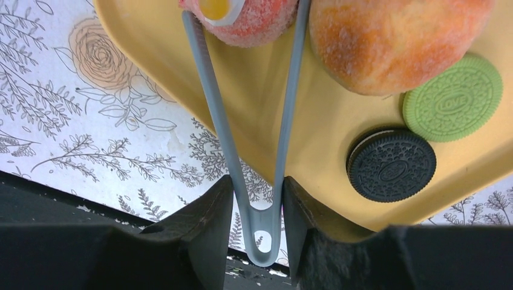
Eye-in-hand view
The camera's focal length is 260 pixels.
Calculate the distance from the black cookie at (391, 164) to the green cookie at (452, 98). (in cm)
My estimate is 4.4 cm.
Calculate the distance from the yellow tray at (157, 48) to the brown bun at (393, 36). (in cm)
My estimate is 11.4 cm.
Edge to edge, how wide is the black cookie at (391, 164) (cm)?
4.5 cm, roughly.
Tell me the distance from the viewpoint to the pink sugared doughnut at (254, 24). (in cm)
Approximately 9.9 cm.
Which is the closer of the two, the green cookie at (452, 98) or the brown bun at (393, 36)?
The brown bun, by the look of it.
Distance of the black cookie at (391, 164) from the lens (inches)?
Close to 5.6 in.
